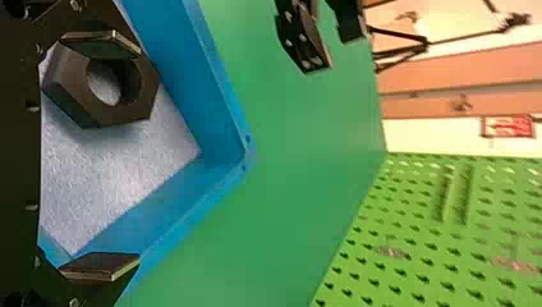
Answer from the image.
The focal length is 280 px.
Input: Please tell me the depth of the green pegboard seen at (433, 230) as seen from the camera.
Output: Somewhere near 73.7 cm.
